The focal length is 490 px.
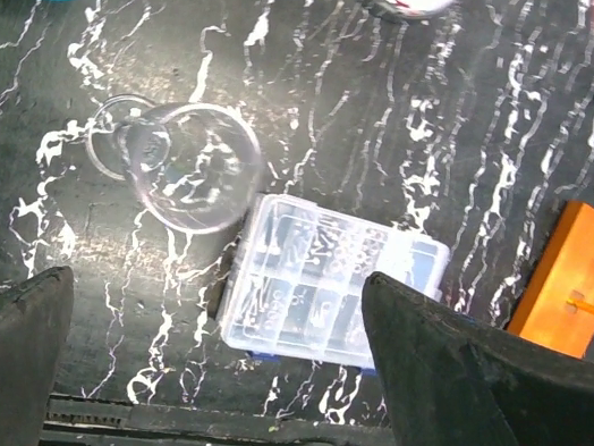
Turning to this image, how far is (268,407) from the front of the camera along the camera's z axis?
49.7 cm

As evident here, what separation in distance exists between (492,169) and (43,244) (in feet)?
1.497

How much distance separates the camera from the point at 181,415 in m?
0.462

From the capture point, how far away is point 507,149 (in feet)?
1.842

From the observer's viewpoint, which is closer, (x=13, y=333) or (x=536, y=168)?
(x=13, y=333)

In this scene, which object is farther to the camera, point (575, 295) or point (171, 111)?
point (575, 295)

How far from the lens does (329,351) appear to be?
459 mm

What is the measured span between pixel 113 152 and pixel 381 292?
0.986 feet

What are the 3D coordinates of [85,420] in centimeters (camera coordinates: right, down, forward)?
(-19.2, 18.0, 42.2)

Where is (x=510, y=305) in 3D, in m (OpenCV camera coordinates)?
(0.248, 0.098, 0.619)

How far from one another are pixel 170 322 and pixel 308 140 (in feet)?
0.678

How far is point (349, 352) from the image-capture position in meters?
0.470

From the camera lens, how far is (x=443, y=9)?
0.486 meters

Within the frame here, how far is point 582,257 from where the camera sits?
62.2cm

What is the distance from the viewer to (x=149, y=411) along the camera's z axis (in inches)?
17.64

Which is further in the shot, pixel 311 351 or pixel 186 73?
pixel 311 351

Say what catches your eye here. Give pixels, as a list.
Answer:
- clear wine glass (191, 168)

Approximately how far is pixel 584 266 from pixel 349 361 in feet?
1.102
